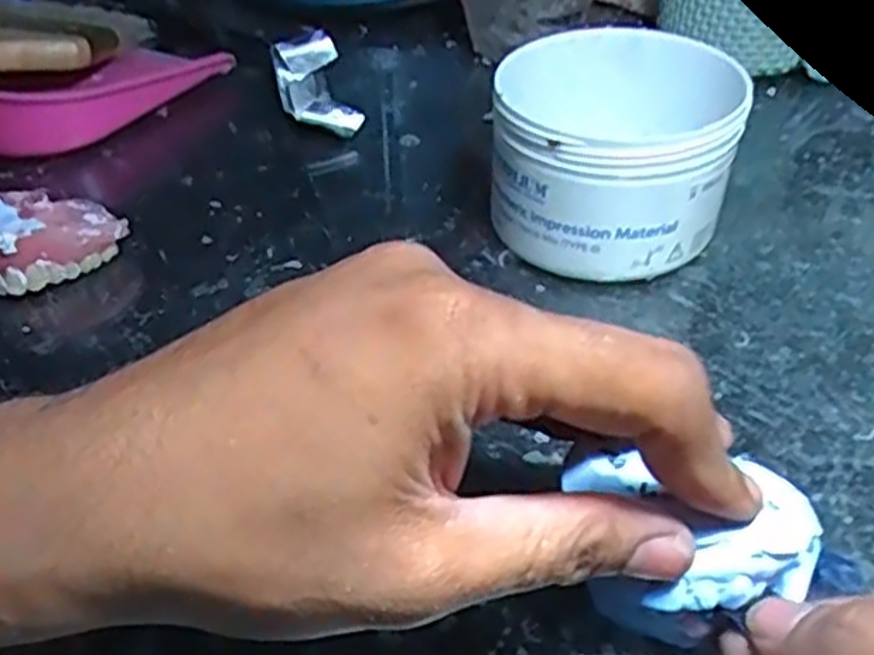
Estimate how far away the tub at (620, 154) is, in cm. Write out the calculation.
Edge pixels: (491, 104), (753, 104)
Real size ~ 10.0 cm
Size in the image = 753 - 491 = 262 px
Focal length ~ 880 px
Depth = focal length * real size / size in the image = 880 * 10.0 / 262 = 33.6 cm
